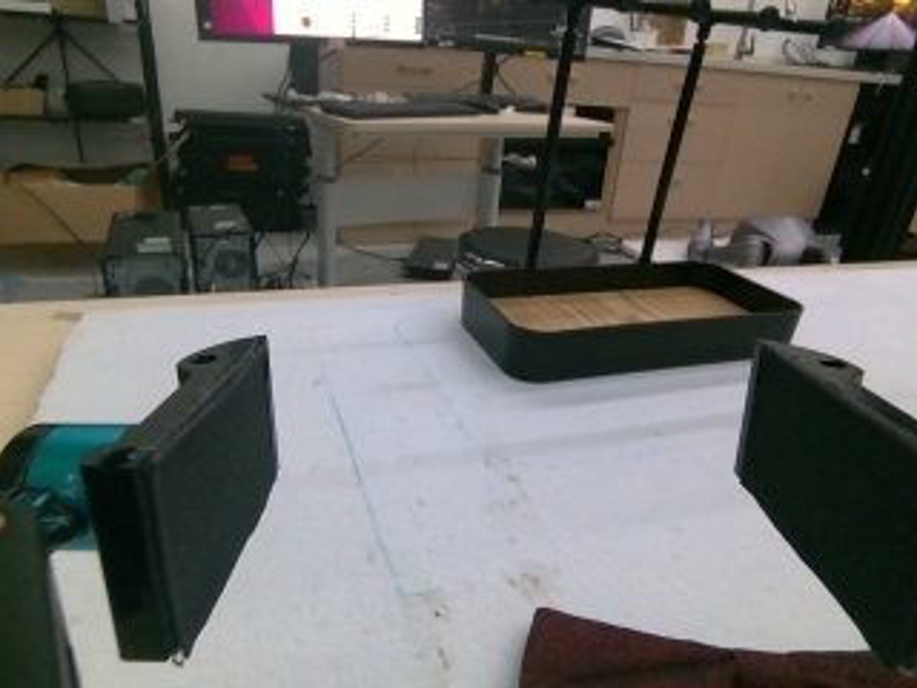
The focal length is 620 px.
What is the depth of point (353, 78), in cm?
235.3
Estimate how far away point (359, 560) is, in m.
0.211
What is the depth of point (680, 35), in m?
2.783
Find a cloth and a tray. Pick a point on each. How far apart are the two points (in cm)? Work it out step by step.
Cloth: pixel (588, 652), depth ≈ 16.7 cm
Tray: pixel (600, 333), depth ≈ 33.2 cm
Offset in the image plane ≈ 9.8 cm
Depth offset = 33.2 - 16.7 = 16.5 cm
Distance = √(offset in the image plane² + depth offset²) = √(9.8² + 16.5²) = 19.2 cm
